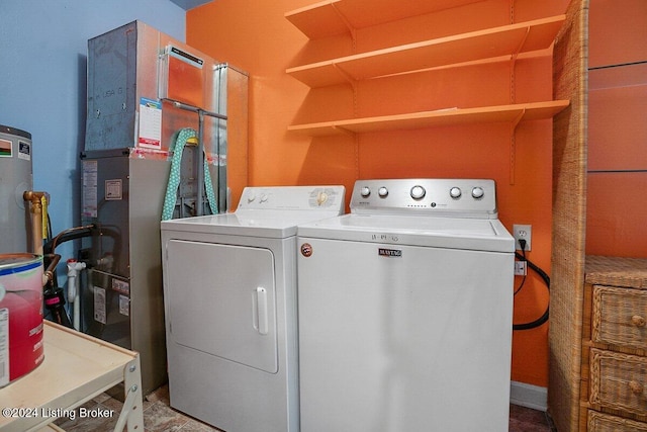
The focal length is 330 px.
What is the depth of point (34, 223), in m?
1.511
